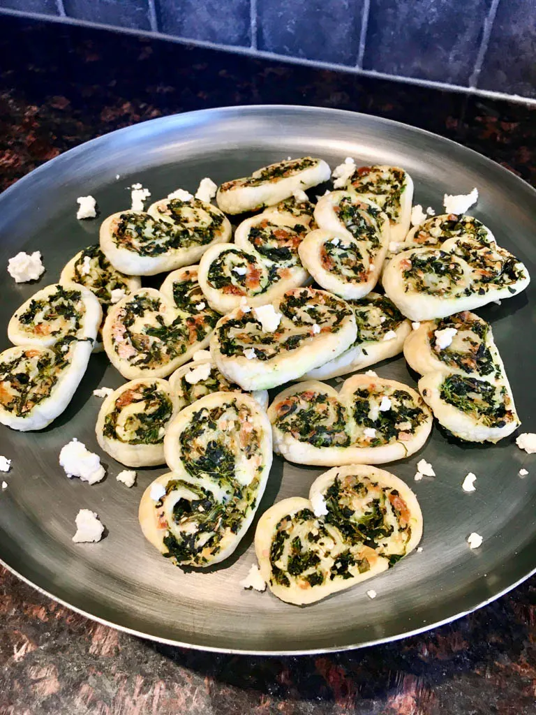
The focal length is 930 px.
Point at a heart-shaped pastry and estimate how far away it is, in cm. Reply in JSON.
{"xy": [209, 479], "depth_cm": 35.5}
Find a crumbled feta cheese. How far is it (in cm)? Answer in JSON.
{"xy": [81, 463], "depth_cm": 36.7}
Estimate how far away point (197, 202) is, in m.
0.439
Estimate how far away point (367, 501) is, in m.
0.356
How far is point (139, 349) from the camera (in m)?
0.394
